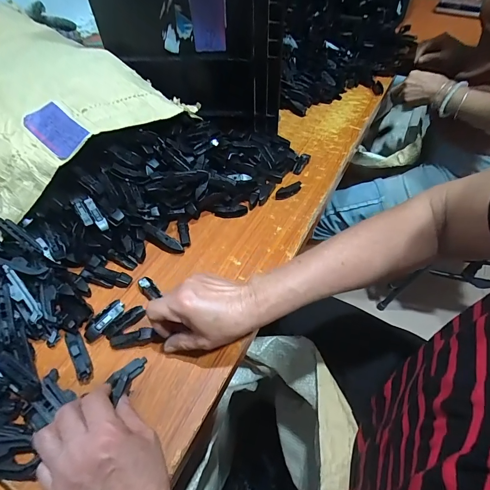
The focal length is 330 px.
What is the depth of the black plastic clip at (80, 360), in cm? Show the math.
Endpoints: (70, 332), (87, 382)
Physical size ≈ 6.3 cm
Size in pixels = √((87 − 70)² + (382 − 332)²) = 53 px
Distance from the camera = focal length × physical size / size in pixels = 330 × 6.3 / 53 = 39.2 cm
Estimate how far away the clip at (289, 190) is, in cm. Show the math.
Endpoints: (275, 196), (301, 186)
Physical size ≈ 4.8 cm
Size in pixels = √((301 − 275)² + (196 − 186)²) = 28 px
Distance from the camera = focal length × physical size / size in pixels = 330 × 4.8 / 28 = 56.6 cm
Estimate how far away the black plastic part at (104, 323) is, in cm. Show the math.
Endpoints: (121, 301), (85, 339)
Physical size ≈ 6.6 cm
Size in pixels = √((121 − 85)² + (339 − 301)²) = 52 px
Distance from the camera = focal length × physical size / size in pixels = 330 × 6.6 / 52 = 41.9 cm
